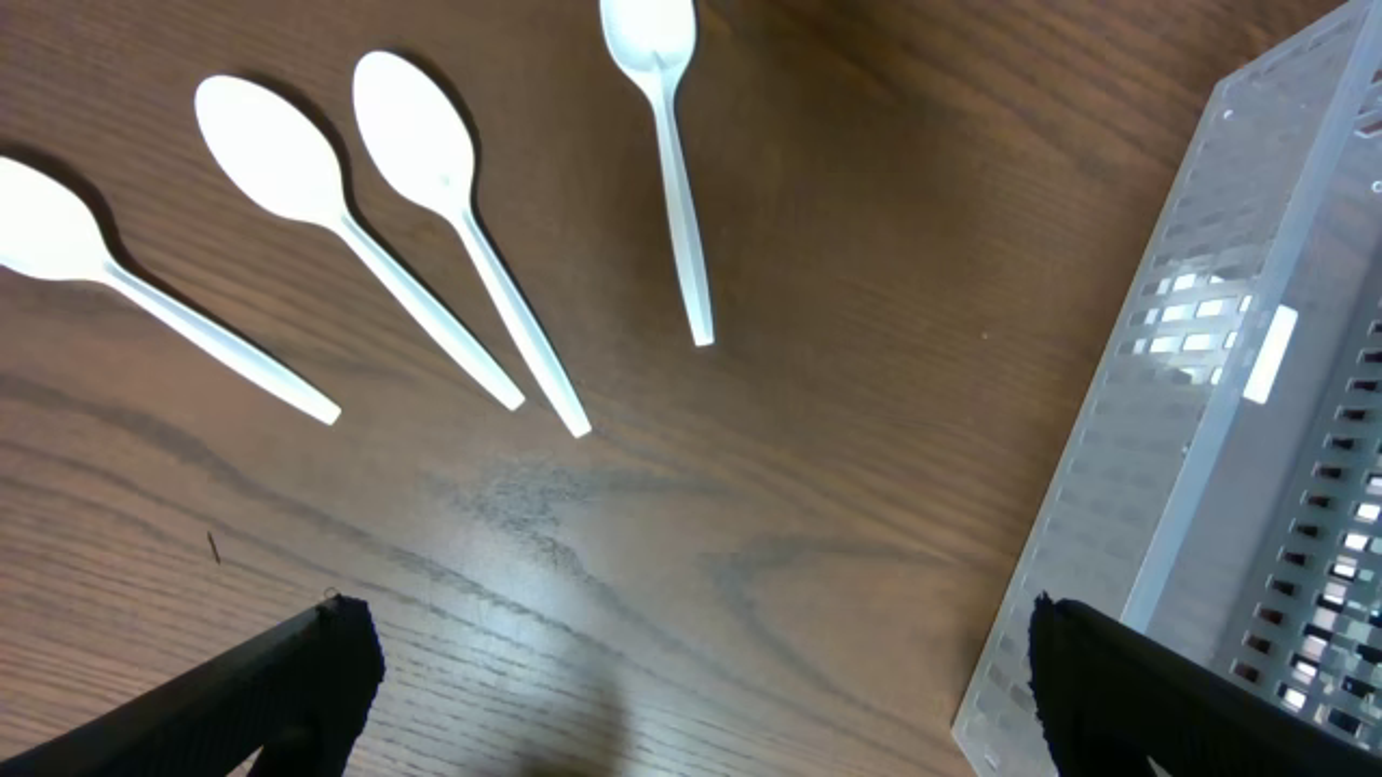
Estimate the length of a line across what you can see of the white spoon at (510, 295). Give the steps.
True size ~ 17.0 cm
Endpoints: (367, 55), (590, 427)
Apparent size = sqrt((590 - 367)**2 + (427 - 55)**2) = 434 px
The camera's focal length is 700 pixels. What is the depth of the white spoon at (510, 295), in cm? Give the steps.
Distance from the camera = focal length * true size / apparent size = 700 * 17.0 / 434 = 27.4 cm
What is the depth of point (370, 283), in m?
0.28
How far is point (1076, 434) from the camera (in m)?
0.31
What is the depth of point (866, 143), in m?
0.30
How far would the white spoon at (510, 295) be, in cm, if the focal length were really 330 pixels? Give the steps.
Distance from the camera = focal length * true size / apparent size = 330 * 17.0 / 434 = 12.9 cm
